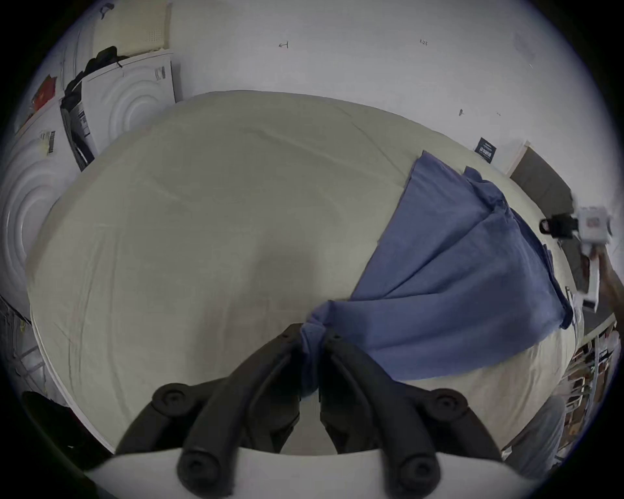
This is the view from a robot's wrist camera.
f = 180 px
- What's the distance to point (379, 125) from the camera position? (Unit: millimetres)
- ~432 mm
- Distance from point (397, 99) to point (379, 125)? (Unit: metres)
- ~0.514 m
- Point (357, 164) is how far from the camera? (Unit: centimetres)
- ~24.0 cm
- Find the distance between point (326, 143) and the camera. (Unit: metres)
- ~0.272 m
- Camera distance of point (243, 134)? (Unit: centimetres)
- ~26.9 cm
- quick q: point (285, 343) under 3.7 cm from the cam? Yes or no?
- no
